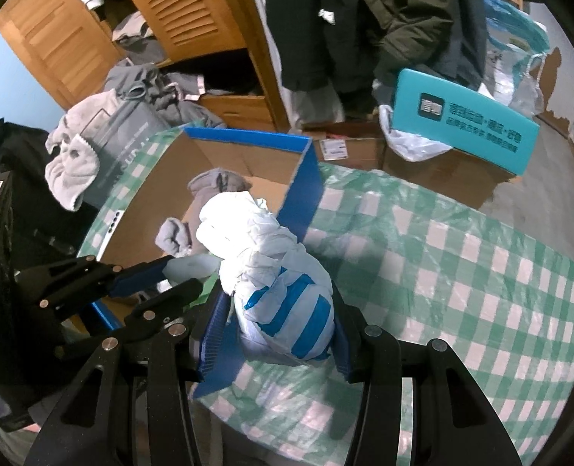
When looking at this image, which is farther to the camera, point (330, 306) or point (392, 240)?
point (392, 240)

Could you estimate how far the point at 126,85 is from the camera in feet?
1.922

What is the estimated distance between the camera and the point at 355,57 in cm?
39.0

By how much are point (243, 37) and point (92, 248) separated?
712 mm

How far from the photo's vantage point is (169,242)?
1.066 ft

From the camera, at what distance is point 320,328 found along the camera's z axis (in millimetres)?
85

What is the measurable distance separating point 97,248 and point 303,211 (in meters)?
0.493

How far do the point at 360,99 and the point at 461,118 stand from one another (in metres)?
0.490

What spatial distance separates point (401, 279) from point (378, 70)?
40.5 centimetres

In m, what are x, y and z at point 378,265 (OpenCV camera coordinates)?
(0.115, 0.041, 0.276)

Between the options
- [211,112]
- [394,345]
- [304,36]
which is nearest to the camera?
[394,345]

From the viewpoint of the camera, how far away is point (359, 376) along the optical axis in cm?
6.6

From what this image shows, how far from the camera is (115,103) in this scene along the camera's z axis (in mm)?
519

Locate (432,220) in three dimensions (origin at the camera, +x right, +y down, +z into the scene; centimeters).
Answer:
(20.2, -1.6, 27.8)

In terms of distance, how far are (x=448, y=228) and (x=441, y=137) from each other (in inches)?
9.26

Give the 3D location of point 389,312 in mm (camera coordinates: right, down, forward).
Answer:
(127, 98, 255)

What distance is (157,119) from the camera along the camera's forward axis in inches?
21.87

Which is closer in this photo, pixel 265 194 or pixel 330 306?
pixel 330 306

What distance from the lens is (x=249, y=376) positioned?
0.252 meters

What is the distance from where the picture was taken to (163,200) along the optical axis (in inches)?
13.37

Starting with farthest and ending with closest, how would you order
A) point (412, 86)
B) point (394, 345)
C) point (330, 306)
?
point (412, 86), point (330, 306), point (394, 345)

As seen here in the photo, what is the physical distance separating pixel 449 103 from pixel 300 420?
0.565 m

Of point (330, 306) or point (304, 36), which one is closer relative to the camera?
point (330, 306)
